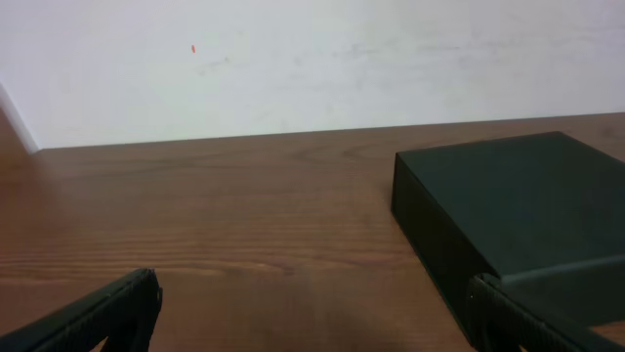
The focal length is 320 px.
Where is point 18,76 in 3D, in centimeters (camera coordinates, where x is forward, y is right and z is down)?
(56.3, -53.3, -17.8)

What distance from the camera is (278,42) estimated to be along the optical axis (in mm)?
537

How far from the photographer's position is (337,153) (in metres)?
0.54

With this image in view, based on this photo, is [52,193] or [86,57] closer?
[52,193]

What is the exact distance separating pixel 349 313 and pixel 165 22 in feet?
1.73

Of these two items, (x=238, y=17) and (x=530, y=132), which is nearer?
(x=238, y=17)

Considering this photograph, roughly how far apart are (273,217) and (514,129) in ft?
1.54

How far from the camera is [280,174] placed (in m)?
0.49

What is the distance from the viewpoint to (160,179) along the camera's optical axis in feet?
1.64

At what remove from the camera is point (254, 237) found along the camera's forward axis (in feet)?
1.21

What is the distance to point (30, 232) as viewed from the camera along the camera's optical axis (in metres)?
0.40

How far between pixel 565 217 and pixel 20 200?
675 mm

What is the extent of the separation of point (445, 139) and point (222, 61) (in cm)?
41.5

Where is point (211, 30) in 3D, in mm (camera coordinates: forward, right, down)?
(528, -173, -243)

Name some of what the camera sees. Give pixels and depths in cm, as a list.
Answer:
- white wall [312, 59]: 55.1 cm

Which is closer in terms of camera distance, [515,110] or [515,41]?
[515,41]

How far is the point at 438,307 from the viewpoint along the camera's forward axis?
27.6cm

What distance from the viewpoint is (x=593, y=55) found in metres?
0.55
